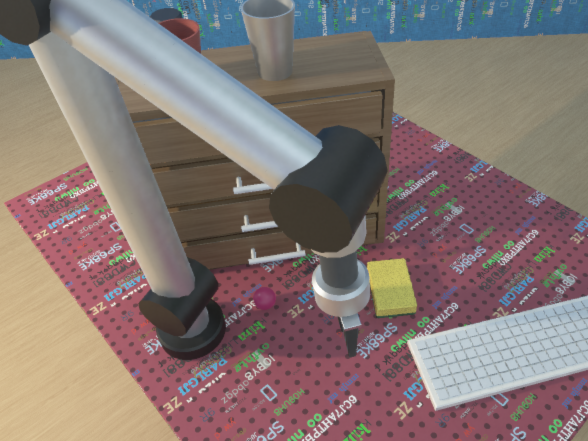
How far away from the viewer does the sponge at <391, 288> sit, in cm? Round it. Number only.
100

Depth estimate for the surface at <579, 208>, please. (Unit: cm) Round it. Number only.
219

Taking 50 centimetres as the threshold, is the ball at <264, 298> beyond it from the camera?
yep

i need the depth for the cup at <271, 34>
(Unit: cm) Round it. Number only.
80

